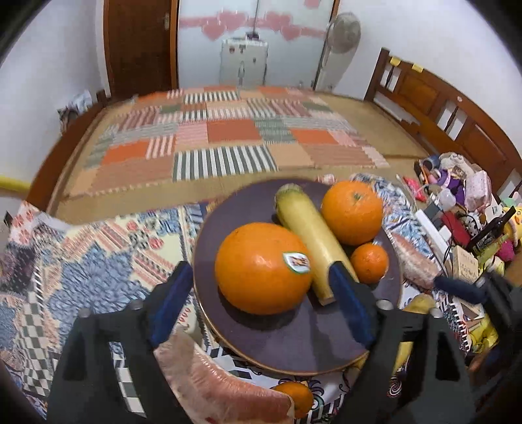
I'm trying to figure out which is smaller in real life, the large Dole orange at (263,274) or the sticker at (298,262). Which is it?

the sticker

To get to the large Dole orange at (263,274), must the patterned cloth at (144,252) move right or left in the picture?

right

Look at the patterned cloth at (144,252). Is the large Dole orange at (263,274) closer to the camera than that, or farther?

closer

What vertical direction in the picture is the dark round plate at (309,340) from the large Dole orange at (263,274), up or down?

down

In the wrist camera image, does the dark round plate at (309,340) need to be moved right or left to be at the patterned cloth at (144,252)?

left

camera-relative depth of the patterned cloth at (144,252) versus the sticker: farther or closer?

farther

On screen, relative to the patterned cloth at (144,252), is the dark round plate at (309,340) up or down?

down

